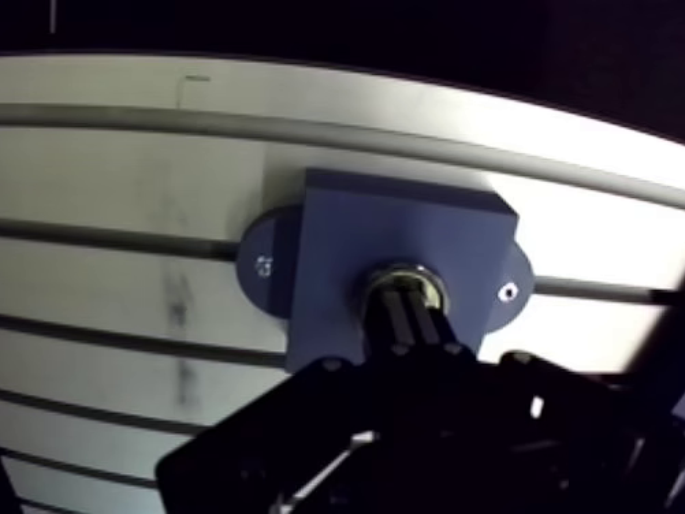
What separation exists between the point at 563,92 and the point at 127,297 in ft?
0.64

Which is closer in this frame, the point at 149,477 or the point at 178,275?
the point at 178,275

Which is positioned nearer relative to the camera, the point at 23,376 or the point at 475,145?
the point at 475,145

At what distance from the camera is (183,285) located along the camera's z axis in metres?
0.21

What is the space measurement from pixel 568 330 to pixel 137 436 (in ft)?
0.72

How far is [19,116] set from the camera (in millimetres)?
178

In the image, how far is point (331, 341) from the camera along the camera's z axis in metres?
0.19

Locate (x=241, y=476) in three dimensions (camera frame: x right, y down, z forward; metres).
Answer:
(-0.019, 0.043, 0.095)

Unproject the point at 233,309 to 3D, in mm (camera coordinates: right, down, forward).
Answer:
(-45, 22, 214)

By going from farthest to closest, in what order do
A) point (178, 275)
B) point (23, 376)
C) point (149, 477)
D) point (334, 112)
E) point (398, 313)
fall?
point (149, 477)
point (23, 376)
point (178, 275)
point (334, 112)
point (398, 313)

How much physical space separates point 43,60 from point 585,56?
0.21 metres

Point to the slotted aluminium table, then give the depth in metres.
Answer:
(103, 179), 0.187 metres

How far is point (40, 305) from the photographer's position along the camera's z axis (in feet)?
0.69

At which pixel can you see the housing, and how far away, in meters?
(327, 252), 0.178 meters

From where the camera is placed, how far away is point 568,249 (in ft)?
0.69

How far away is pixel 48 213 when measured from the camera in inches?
7.51

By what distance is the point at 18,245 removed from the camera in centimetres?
19.6

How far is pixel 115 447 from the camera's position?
24.9cm

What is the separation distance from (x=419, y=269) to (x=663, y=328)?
0.15 m

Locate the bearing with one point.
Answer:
(405, 279)
